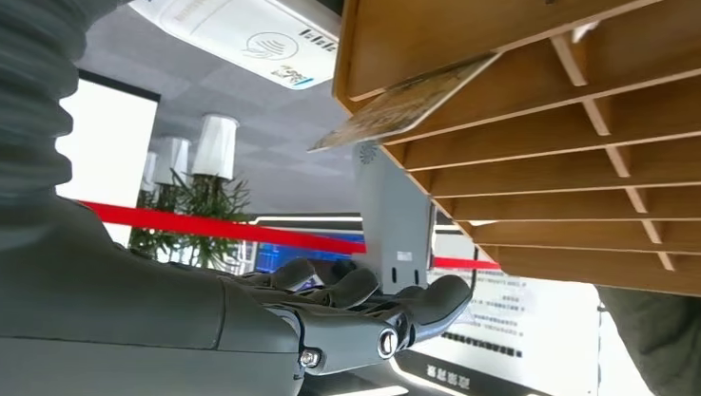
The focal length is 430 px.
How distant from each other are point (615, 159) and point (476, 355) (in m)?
7.119

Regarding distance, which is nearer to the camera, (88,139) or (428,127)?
(428,127)

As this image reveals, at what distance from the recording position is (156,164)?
3.918 metres

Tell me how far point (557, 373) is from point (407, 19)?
6607mm

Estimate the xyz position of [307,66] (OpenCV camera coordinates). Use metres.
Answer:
(-0.027, -0.084, 0.270)

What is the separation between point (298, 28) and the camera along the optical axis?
0.225m

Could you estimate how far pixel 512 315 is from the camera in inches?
247.89

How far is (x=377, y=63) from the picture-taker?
19.6 centimetres

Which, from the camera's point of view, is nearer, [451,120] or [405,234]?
[451,120]

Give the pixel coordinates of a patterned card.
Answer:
(399, 111)

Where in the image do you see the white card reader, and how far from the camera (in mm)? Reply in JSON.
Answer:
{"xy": [247, 24], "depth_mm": 226}

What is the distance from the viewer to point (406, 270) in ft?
4.871

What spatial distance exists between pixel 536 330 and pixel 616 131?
21.757 ft

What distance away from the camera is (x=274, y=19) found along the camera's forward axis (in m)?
0.218

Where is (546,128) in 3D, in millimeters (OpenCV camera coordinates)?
(83, -29, 180)

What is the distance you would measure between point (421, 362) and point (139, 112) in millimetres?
6156

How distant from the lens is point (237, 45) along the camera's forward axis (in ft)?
0.818

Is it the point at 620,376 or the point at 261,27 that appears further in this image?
the point at 620,376

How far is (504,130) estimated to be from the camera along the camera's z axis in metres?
0.195
